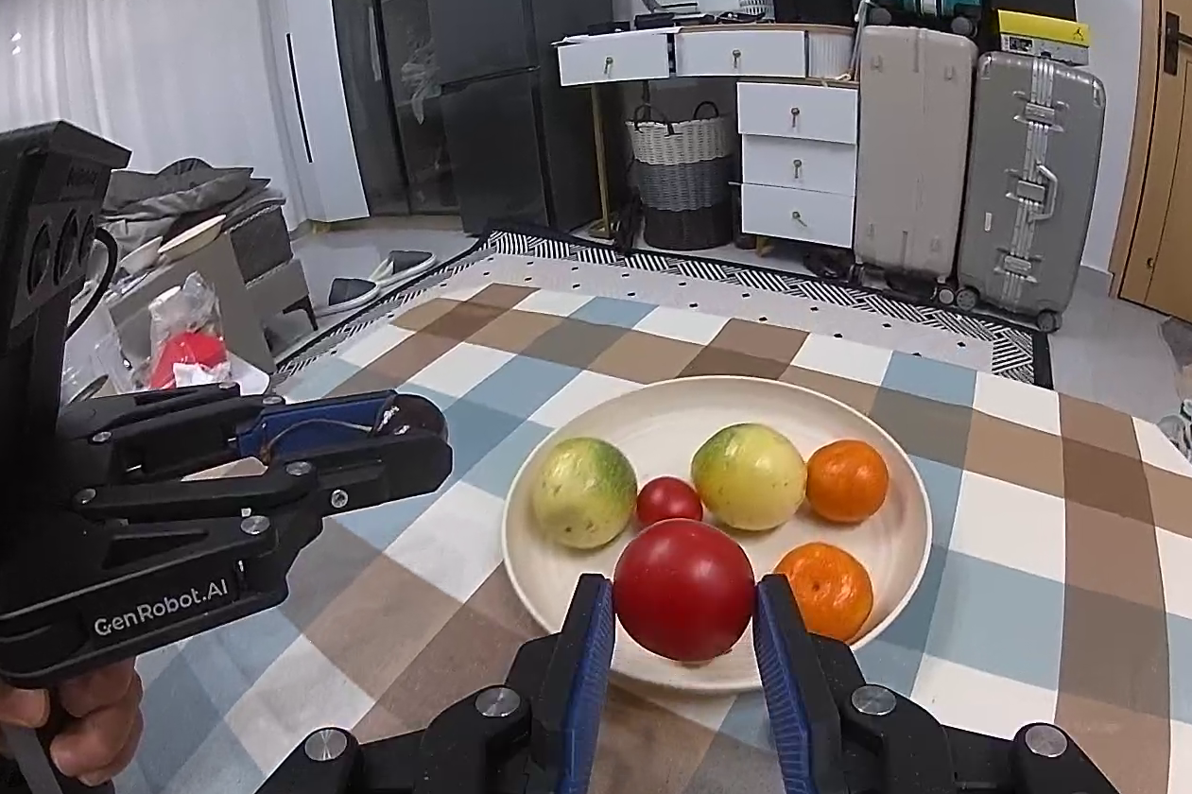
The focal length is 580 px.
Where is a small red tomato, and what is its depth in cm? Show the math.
Location: (669, 499)
Endpoints: (636, 504), (697, 496)
Apparent span = sqrt((697 - 636)^2 + (504 - 496)^2) = 62 px
True span ≈ 2.8 cm
Distance = focal length * true span / apparent span = 580 * 2.8 / 62 = 26.2 cm
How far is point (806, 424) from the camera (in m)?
0.32
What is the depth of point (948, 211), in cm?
137.5
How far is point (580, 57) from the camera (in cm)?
152.3
